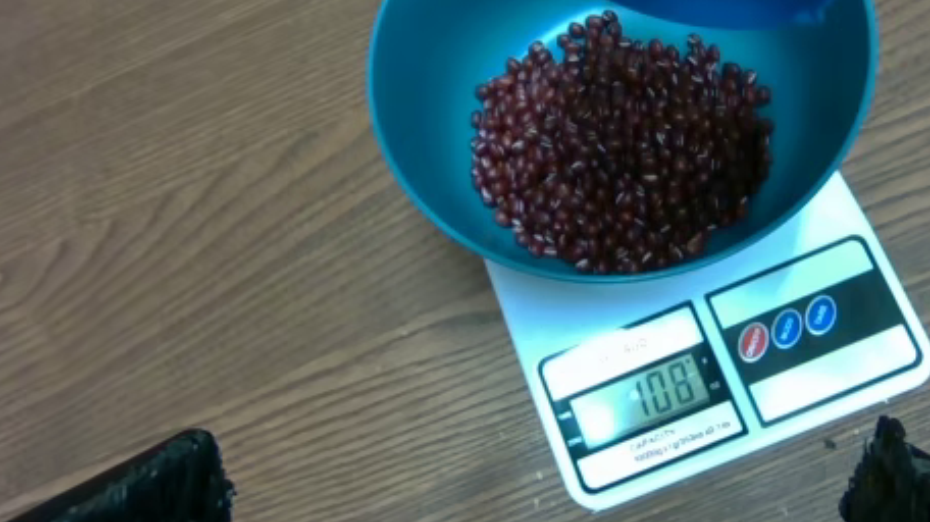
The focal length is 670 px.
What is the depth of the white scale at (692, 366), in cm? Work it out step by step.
Actual size ≈ 15.3 cm
Opposite edges: (530, 392), (888, 262)
Size in pixels = √((888 - 530)² + (392 - 262)²) = 381 px
Distance from the camera = focal length · actual size / size in pixels = 670 · 15.3 / 381 = 26.9 cm
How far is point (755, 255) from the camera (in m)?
0.271
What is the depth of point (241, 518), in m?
0.289
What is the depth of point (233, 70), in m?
0.369
